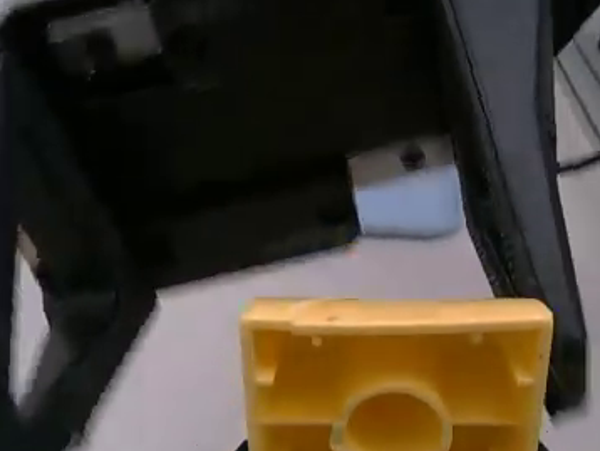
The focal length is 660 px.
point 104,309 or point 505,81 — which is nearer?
point 505,81

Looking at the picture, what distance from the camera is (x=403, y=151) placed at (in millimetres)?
141

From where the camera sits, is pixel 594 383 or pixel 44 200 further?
pixel 594 383

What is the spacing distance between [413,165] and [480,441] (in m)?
0.08

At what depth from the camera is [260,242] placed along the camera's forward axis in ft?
0.48

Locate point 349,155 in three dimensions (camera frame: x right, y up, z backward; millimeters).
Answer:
(11, 15, -140)

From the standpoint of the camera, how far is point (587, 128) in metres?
0.68

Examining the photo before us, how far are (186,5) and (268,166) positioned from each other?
0.04 metres

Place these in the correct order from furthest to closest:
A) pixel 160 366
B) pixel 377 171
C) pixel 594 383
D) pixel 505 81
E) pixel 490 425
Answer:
1. pixel 160 366
2. pixel 594 383
3. pixel 377 171
4. pixel 505 81
5. pixel 490 425

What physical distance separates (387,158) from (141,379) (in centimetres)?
34.1

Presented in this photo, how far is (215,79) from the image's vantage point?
128mm

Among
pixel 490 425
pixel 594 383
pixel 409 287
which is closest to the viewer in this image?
pixel 490 425

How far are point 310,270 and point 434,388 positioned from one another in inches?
17.71

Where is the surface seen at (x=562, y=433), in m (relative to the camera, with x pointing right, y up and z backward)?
(0.161, -0.128, -0.383)

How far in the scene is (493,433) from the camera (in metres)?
0.07

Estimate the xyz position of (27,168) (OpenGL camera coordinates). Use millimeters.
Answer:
(-47, 10, -119)

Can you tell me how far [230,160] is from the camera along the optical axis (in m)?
0.14

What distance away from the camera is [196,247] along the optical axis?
14.9 centimetres

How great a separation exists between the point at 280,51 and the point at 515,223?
0.06 metres

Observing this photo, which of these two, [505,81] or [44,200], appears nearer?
[505,81]

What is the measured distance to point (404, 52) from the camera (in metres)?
0.12

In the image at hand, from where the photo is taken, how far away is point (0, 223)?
10.3cm

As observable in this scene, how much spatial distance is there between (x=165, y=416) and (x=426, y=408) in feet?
1.21
